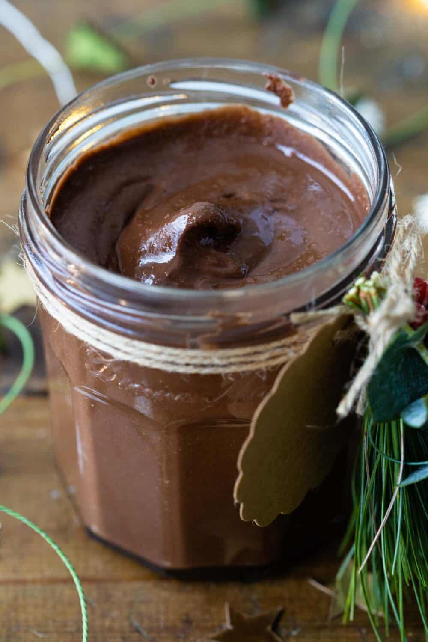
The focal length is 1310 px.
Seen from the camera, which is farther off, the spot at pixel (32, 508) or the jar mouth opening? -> the spot at pixel (32, 508)
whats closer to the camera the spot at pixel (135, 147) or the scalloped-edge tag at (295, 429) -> the scalloped-edge tag at (295, 429)
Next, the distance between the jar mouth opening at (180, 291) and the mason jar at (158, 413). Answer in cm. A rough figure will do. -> about 3 centimetres
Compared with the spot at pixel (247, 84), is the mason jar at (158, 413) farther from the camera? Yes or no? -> no
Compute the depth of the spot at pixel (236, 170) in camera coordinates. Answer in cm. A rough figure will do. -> about 31 centimetres
